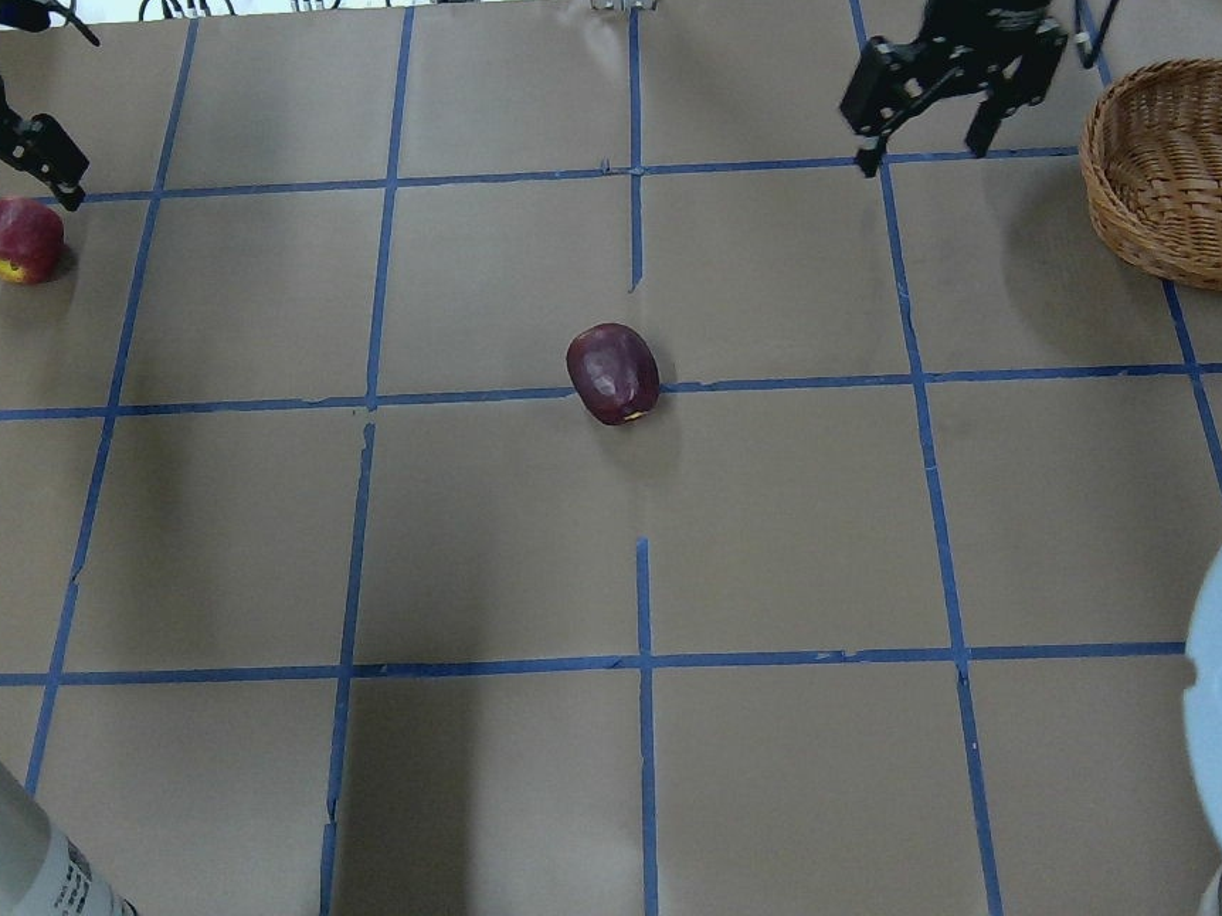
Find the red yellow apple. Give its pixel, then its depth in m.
(17, 240), 0.911 m
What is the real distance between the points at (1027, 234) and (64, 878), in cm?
87.7
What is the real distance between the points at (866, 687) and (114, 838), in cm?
58.6
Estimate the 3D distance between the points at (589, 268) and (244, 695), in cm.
47.7
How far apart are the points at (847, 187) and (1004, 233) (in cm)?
15.2
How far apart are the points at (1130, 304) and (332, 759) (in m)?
0.787
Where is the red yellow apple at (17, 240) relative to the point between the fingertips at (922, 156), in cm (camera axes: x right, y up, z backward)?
-77.8, -3.3, -17.6
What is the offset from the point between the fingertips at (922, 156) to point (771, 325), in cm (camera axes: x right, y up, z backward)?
-8.6, -11.2, -16.7
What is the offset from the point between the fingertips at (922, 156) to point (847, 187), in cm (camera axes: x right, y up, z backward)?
-0.4, 2.6, -22.3
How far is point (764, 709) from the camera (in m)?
0.767
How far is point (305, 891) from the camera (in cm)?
73.0
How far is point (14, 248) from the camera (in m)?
0.911
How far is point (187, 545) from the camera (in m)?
0.843
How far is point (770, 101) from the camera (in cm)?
100.6
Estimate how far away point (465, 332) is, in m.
0.916
